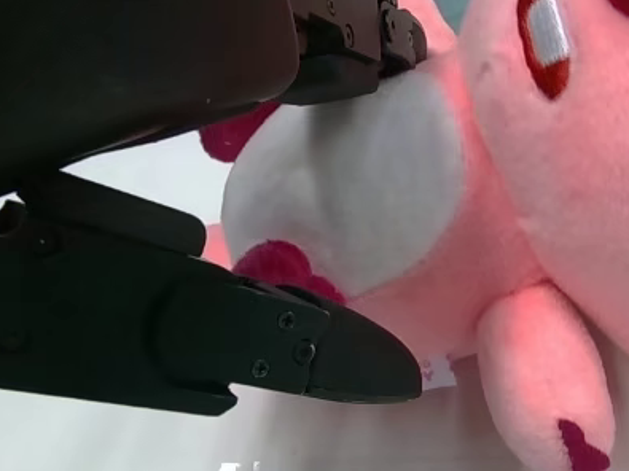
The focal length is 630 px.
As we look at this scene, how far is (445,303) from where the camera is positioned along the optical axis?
14.6cm

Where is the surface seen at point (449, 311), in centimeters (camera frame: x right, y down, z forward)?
(3.2, 1.8, 14.8)

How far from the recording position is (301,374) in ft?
0.365

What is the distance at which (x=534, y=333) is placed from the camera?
136 mm

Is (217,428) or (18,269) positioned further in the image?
(217,428)

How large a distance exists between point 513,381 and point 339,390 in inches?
1.60

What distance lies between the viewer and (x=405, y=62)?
144 mm

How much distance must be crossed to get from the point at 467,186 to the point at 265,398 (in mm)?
121

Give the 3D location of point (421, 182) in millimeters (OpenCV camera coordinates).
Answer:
(22, -11, 133)

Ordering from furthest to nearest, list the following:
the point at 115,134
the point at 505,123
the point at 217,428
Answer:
1. the point at 217,428
2. the point at 505,123
3. the point at 115,134

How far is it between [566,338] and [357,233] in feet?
0.165

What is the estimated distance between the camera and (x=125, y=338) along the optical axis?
0.094 metres

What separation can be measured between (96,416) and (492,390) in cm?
17.1

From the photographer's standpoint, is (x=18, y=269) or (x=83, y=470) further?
(x=83, y=470)

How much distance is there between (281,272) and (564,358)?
62 millimetres

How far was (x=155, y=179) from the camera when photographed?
14.43 inches

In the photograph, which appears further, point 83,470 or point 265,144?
point 83,470

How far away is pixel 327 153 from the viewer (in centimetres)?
14.5

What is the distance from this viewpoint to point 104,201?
0.325ft

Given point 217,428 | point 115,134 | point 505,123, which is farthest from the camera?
point 217,428

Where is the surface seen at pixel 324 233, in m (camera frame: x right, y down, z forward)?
(0.002, 0.000, 0.146)

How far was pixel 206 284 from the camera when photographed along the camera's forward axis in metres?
0.101

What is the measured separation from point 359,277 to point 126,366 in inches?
2.48
